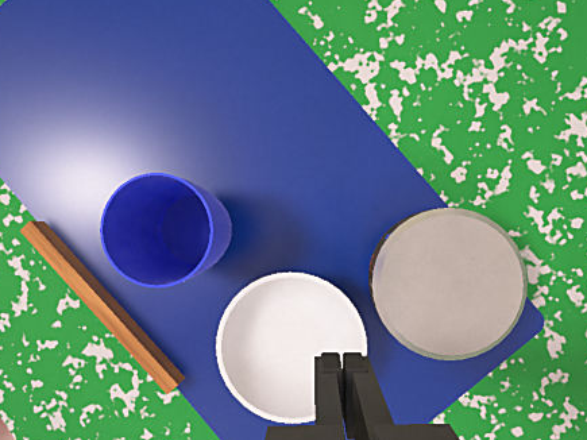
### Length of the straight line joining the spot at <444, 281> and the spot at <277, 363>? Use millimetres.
116

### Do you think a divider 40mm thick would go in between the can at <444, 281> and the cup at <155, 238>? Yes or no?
yes

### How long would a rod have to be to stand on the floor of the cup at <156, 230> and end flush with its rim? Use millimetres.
57

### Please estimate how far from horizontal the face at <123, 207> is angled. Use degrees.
89

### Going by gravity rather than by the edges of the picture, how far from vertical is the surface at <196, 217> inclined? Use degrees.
90

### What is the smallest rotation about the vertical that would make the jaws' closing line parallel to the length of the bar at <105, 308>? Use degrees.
48

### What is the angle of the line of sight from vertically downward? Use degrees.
6

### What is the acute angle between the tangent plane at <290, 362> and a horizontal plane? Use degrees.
0

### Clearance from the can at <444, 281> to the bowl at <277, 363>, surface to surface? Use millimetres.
10

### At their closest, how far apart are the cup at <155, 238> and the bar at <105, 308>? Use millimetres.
47

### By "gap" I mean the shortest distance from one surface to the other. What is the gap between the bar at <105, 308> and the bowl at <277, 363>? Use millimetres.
35

